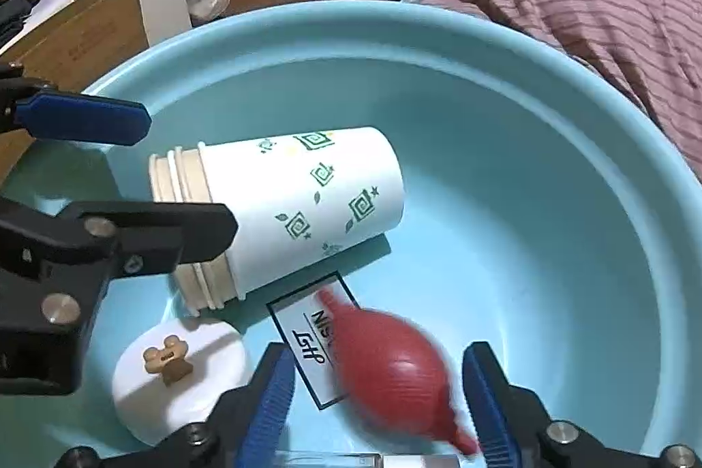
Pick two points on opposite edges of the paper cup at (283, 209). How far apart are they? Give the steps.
True span: about 5.6 cm
Edge pixels: (264, 138), (300, 268)
Span in pixels = sqrt((300 - 264)^2 + (268 - 138)^2) = 135 px
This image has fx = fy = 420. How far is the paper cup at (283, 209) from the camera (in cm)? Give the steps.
Depth = focal length * true span / span in pixels = 420 * 5.6 / 135 = 17.4 cm
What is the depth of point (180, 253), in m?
0.098
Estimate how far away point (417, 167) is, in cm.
21.1
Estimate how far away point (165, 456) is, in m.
0.062
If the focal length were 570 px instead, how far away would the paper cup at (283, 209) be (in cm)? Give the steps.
Depth = focal length * true span / span in pixels = 570 * 5.6 / 135 = 23.6 cm
